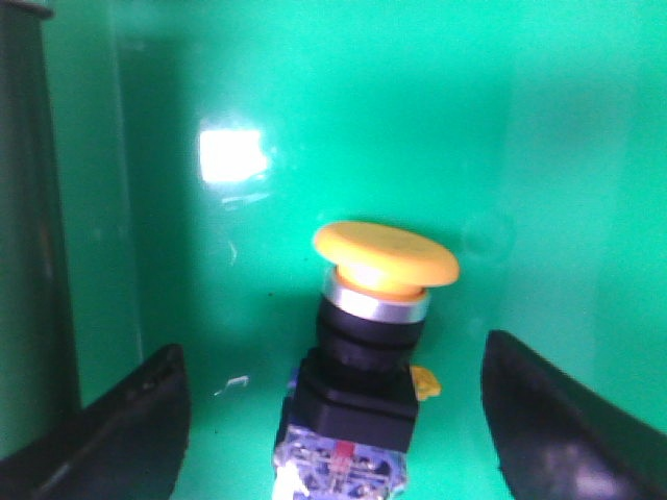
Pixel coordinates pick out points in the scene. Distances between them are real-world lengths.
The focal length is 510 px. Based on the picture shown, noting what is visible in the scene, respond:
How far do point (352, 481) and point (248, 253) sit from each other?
2.50 inches

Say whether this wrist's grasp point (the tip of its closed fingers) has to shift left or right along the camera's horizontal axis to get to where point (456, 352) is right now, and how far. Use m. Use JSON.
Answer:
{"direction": "right", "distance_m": 0.034}

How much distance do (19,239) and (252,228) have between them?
2.18 inches

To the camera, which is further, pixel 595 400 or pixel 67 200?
pixel 67 200

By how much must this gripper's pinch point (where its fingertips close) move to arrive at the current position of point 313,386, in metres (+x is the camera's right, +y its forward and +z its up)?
(-0.006, 0.003, -0.003)

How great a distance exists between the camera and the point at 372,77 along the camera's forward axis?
13.6 cm

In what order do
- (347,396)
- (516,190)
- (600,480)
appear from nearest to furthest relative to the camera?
1. (600,480)
2. (347,396)
3. (516,190)

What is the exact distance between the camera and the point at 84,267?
0.426ft

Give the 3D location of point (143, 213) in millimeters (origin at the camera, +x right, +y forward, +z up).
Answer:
(-52, 137, 7)

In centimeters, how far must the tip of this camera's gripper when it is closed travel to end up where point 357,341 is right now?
0.9

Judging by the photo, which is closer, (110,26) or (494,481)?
(110,26)

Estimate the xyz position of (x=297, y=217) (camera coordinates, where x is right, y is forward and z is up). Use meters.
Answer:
(-0.011, 0.140, 0.006)

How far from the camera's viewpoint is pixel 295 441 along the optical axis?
0.121m

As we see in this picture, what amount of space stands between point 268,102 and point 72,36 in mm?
48

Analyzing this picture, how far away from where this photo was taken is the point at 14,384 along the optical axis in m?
0.103

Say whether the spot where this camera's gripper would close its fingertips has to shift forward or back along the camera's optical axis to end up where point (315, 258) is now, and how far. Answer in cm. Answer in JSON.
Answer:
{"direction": "forward", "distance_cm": 2.5}

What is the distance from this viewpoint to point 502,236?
14.4cm

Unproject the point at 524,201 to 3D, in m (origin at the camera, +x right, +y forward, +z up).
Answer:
(0.052, 0.143, 0.011)

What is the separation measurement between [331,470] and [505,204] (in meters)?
0.083

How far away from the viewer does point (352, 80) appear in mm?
136

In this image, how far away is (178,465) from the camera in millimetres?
107

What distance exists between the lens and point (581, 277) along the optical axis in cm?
14.6

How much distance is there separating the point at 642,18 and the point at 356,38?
76 millimetres

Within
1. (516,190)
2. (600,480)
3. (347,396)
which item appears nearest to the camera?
(600,480)

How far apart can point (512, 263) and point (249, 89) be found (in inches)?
3.41

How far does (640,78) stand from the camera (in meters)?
0.139

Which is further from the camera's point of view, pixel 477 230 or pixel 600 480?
pixel 477 230
